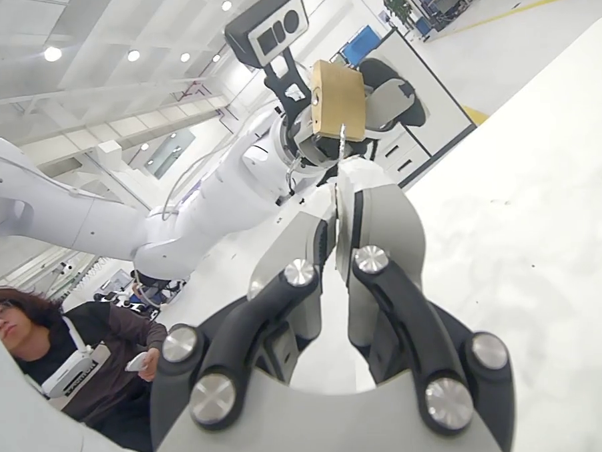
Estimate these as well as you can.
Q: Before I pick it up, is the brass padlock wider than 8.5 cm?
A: nope
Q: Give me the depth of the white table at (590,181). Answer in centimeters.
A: 29.5 cm
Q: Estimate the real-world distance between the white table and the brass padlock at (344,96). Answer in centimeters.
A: 24.9 cm
